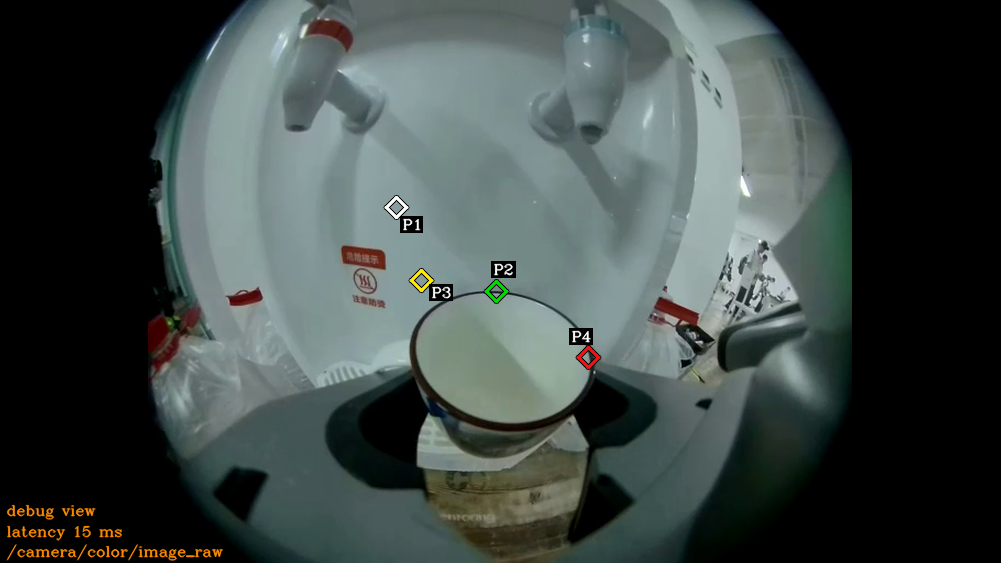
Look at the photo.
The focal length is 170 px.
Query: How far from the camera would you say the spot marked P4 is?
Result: approx. 8.8 cm
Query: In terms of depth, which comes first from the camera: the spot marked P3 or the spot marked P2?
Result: the spot marked P3
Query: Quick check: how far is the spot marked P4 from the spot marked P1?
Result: approx. 13.7 cm
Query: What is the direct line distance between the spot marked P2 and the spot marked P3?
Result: approx. 4.9 cm
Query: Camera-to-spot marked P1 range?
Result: approx. 7.3 cm
